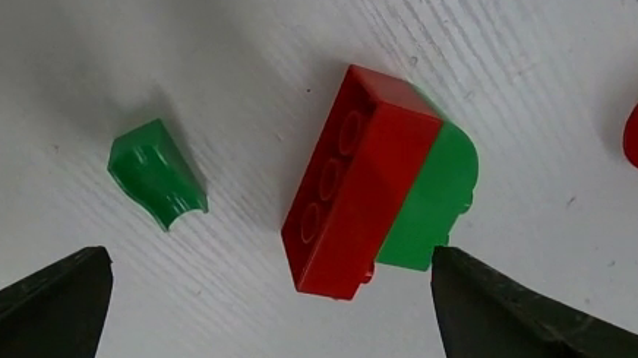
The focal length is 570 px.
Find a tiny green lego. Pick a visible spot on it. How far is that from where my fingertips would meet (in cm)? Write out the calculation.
Where the fingertips would meet: pixel (266, 259), depth ≈ 14.9 cm
Tiny green lego: pixel (149, 170), depth ≈ 16.4 cm
Forward = object depth - fingertip depth = 16.4 - 14.9 = 1.5 cm
Right of the fingertips ≈ -3.4 cm
Down from the fingertips ≈ -2.4 cm
Total distance = √(forward² + right² + down²) = √(1.5² + (-3.4)² + (-2.4)²) = 4.4 cm
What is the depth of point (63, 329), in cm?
11.9
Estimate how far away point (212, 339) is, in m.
0.218
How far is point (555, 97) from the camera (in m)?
0.189
